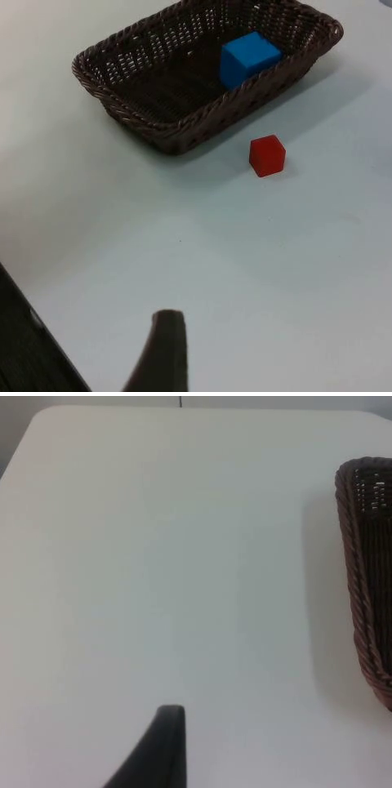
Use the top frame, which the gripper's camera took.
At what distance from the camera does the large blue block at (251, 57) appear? 569 mm
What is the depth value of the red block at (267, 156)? 517 mm
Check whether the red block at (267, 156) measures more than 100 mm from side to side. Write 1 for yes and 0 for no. 0
